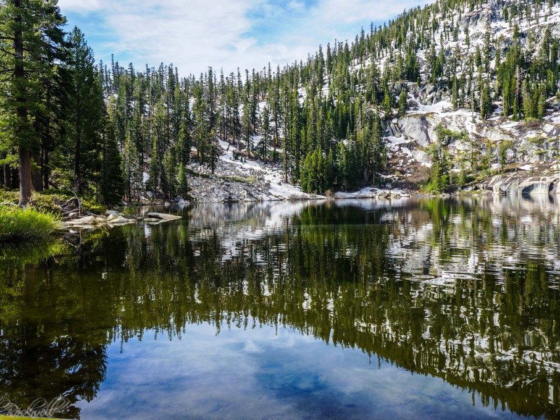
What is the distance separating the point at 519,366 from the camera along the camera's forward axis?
668 centimetres

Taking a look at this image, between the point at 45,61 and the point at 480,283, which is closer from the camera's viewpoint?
the point at 480,283

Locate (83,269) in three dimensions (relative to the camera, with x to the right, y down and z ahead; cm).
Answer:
(-831, 253, 1512)

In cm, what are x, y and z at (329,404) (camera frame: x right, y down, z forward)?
(77, 306, 568)

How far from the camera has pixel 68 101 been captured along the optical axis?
38.1 m

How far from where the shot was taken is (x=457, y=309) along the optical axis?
989 cm

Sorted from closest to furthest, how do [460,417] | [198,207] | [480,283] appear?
[460,417] < [480,283] < [198,207]

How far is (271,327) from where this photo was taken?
30.1ft

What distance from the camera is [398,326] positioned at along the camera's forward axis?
8.76 meters

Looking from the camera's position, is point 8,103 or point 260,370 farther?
point 8,103

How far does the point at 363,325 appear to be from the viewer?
8.95m

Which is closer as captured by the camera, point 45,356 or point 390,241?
point 45,356

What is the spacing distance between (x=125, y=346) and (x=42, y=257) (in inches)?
506

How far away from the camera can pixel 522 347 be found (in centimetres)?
749

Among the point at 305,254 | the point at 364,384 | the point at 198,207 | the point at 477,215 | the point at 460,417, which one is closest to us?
the point at 460,417

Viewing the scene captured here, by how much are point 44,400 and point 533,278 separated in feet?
47.9

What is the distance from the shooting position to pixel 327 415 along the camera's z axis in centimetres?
537

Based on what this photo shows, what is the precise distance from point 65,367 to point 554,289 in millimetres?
13564

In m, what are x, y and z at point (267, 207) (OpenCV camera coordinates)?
(-2.57, -0.52, 70.59)

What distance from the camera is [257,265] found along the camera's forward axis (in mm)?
16437

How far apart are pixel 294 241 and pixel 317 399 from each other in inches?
724

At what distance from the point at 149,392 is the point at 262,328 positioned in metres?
3.55

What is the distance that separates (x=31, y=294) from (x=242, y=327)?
7.24m
